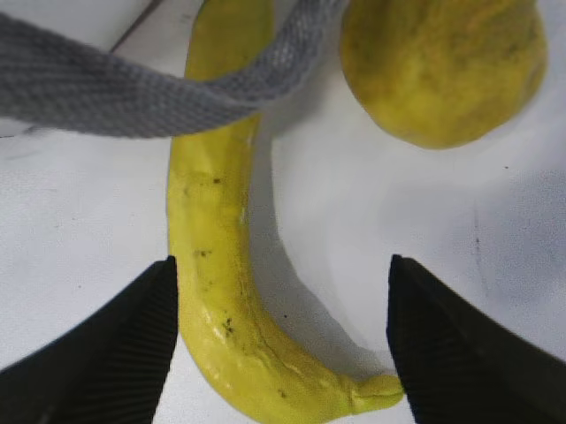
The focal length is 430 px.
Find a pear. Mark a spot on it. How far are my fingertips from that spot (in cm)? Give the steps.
Where the fingertips would meet: pixel (280, 286), depth ≈ 12.1 cm
Pear: pixel (442, 71), depth ≈ 14.5 cm
Forward = object depth - fingertip depth = 14.5 - 12.1 = 2.4 cm
Right of the fingertips ≈ 5.4 cm
Down from the fingertips ≈ -6.7 cm
Distance = √(forward² + right² + down²) = √(2.4² + 5.4² + (-6.7)²) = 8.9 cm
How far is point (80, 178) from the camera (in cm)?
21.8
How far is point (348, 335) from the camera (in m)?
0.221
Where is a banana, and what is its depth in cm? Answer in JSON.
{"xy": [217, 256], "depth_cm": 18.2}
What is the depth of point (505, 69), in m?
0.145
